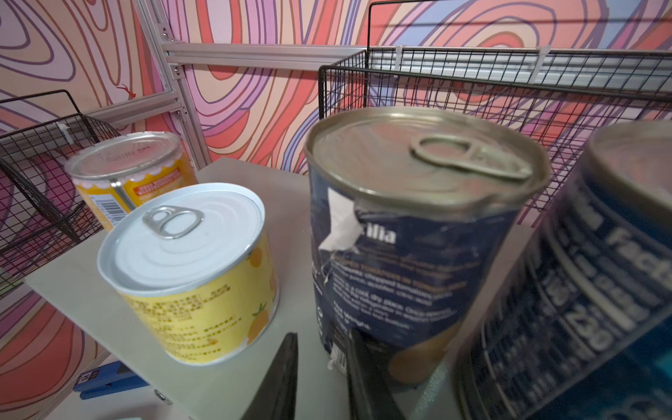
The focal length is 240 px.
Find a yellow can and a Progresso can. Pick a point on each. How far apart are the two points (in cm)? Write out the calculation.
Yellow can: at (185, 258), depth: about 10.6 cm
Progresso can: at (570, 355), depth: about 6.0 cm
Gap in the image plane: about 12.6 cm
Depth gap = 10.6 - 6.0 = 4.6 cm
Straight-line distance = sqrt(gap in the image plane^2 + depth gap^2) = sqrt(12.6^2 + 4.6^2) = 13.4 cm
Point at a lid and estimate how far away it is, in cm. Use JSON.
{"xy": [115, 158], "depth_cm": 15.4}
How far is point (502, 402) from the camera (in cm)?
8.3
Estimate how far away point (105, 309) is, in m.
0.16
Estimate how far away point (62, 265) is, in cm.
18.6
